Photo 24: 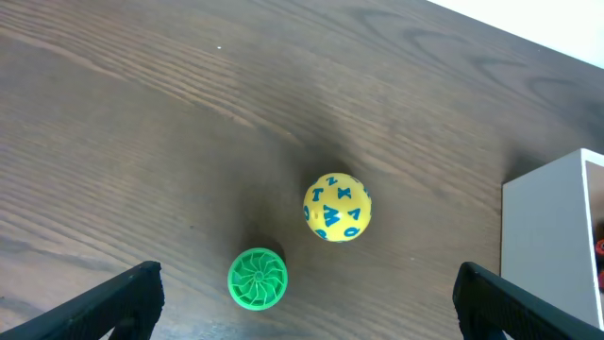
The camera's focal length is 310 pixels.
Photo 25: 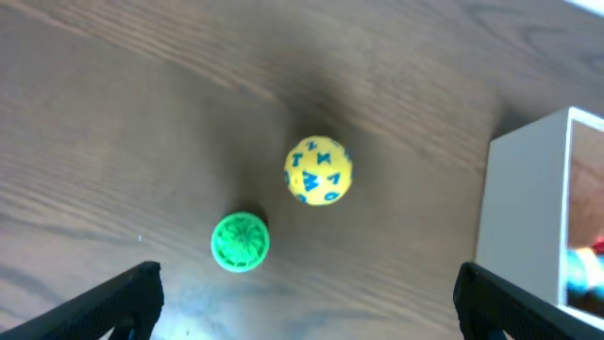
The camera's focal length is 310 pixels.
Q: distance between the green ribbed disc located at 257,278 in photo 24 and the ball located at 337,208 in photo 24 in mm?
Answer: 91 millimeters
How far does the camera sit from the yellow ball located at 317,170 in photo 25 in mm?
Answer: 263 millimeters
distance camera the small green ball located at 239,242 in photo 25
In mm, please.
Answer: 270 millimeters
